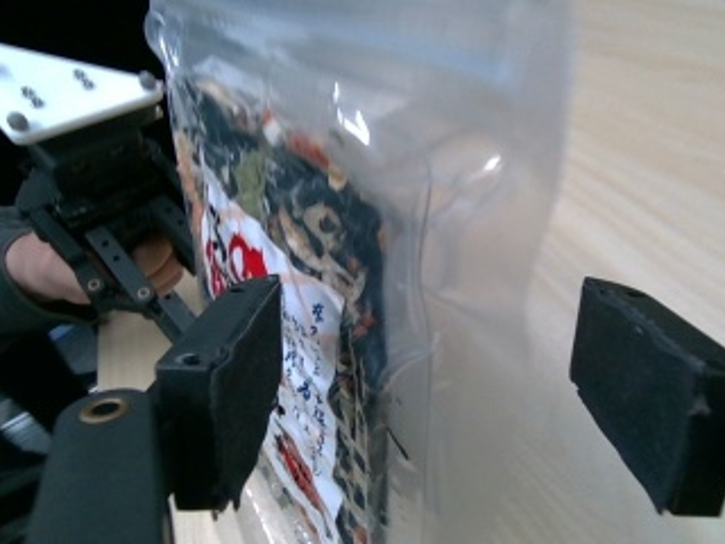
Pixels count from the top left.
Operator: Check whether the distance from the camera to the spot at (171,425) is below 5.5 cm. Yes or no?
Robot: no
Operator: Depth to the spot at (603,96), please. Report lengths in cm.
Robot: approx. 37.2 cm
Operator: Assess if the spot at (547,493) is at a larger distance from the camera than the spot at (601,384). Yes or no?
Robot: yes
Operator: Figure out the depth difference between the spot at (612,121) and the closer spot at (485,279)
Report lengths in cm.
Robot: approx. 5.3 cm
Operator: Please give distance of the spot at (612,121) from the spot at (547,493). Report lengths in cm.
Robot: approx. 26.8 cm
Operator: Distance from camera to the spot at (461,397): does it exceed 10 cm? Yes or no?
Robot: yes
